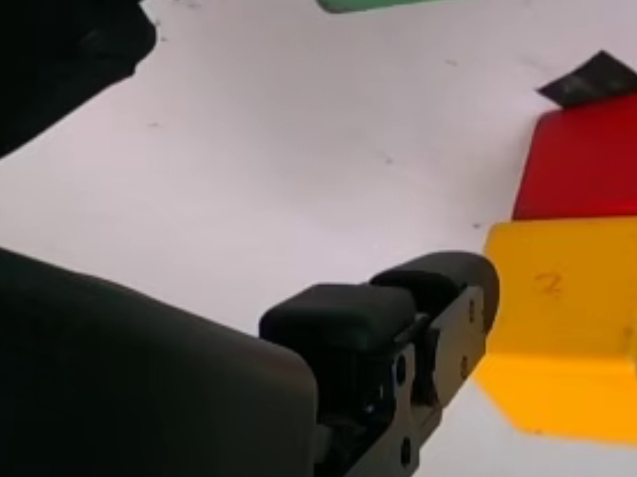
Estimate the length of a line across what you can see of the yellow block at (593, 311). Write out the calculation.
True span: about 6.1 cm
Opposite edges: (583, 435), (602, 218)
Apparent span = sqrt((602 - 583)^2 + (435 - 218)^2) = 218 px
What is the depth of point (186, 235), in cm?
48.5
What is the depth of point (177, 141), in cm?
41.4
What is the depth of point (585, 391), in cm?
23.3
